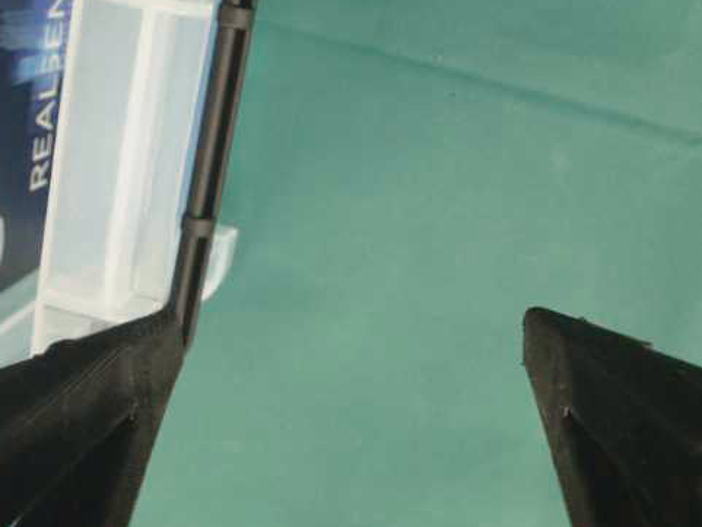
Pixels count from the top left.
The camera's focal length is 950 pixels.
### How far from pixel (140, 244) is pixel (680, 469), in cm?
Approx. 14.3 centimetres

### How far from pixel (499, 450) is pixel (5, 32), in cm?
Approx. 25.3 centimetres

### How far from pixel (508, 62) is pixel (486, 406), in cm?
Approx. 14.0 centimetres

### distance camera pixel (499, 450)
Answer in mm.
Approx. 399 millimetres

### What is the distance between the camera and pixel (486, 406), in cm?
Approx. 39.4 centimetres

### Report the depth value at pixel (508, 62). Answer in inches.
Approx. 14.0 inches

